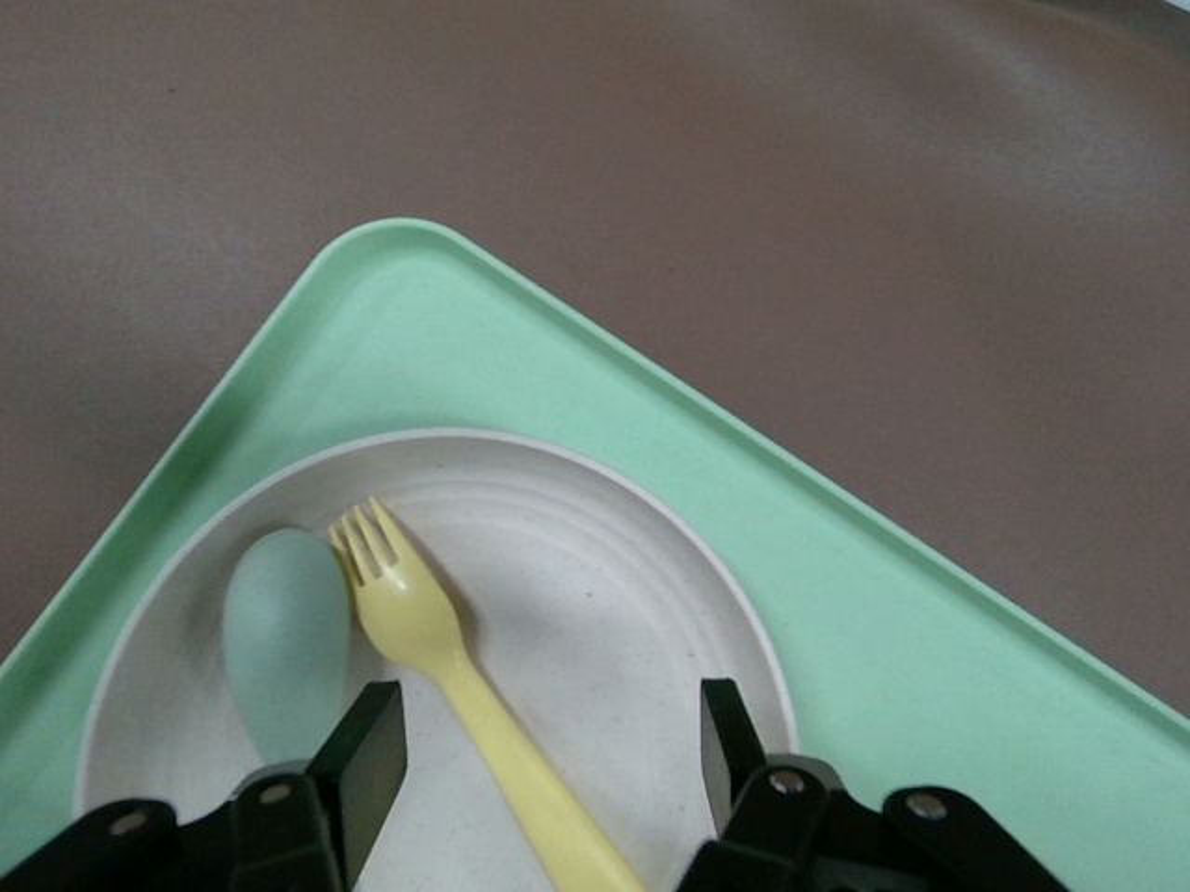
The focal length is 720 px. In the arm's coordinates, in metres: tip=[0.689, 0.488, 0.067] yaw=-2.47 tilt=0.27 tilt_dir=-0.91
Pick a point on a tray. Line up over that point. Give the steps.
Tray: pixel (874, 614)
Going straight down, the gripper lands at: (562, 671)
Error right in the image ≈ 0.100 m
Error up in the image ≈ 0.015 m
Image right, in the arm's axes = (cos(yaw), sin(yaw)) = (cos(-2.47), sin(-2.47)) = (-0.783, -0.622)
Image up, in the arm's axes = (-sin(yaw), cos(yaw)) = (0.622, -0.783)
Move = error right · image right + error up · image up = 0.100 · (-0.783, -0.622) + 0.015 · (0.622, -0.783) = (-0.069, -0.074) m
Goal = tip + move = (0.689, 0.488) + (-0.069, -0.074) = (0.620, 0.414) m
Length of the move = √((-0.069)² + (-0.074)²) = 0.101 m
Already lined up (within 0.02 m)? 0.101 ≥ 0.02, so no
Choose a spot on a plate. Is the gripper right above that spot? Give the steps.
Plate: pixel (614, 595)
Going straight down, the gripper lands at: (562, 671)
Error right in the image ≈ 0.016 m
Error up in the image ≈ 0.023 m
Image right, in the arm's axes = (cos(yaw), sin(yaw)) = (cos(-2.47), sin(-2.47)) = (-0.783, -0.622)
Image up, in the arm's axes = (-sin(yaw), cos(yaw)) = (0.622, -0.783)
Move = error right · image right + error up · image up = 0.016 · (-0.783, -0.622) + 0.023 · (0.622, -0.783) = (0.002, -0.028) m
Goal = tip + move = (0.689, 0.488) + (0.002, -0.028) = (0.691, 0.460) m
Length of the move = √(0.002² + (-0.028)²) = 0.028 m
Lined up (within 0.02 m)? 0.028 ≥ 0.02, so no
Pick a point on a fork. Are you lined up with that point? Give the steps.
Fork: pixel (447, 658)
Going straight down, the gripper lands at: (562, 671)
Error right in the image ≈ -0.034 m
Error up in the image ≈ 0.005 m
Image right, in the arm's axes = (cos(yaw), sin(yaw)) = (cos(-2.47), sin(-2.47)) = (-0.783, -0.622)
Image up, in the arm's axes = (-sin(yaw), cos(yaw)) = (0.622, -0.783)
Move = error right · image right + error up · image up = -0.034 · (-0.783, -0.622) + 0.005 · (0.622, -0.783) = (0.030, 0.017) m
Goal = tip + move = (0.689, 0.488) + (0.030, 0.017) = (0.719, 0.505) m
Length of the move = √(0.030² + 0.017²) = 0.034 m
Lined up (within 0.02 m)? 0.034 ≥ 0.02, so no
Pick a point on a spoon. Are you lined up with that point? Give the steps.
Spoon: pixel (285, 621)
Going straight down, the gripper lands at: (562, 671)
Error right in the image ≈ -0.076 m
Error up in the image ≈ 0.018 m
Image right, in the arm's axes = (cos(yaw), sin(yaw)) = (cos(-2.47), sin(-2.47)) = (-0.783, -0.622)
Image up, in the arm's axes = (-sin(yaw), cos(yaw)) = (0.622, -0.783)
Move = error right · image right + error up · image up = -0.076 · (-0.783, -0.622) + 0.018 · (0.622, -0.783) = (0.071, 0.033) m
Goal = tip + move = (0.689, 0.488) + (0.071, 0.033) = (0.760, 0.521) m
Length of the move = √(0.071² + 0.033²) = 0.078 m
Lined up (within 0.02 m)? 0.078 ≥ 0.02, so no
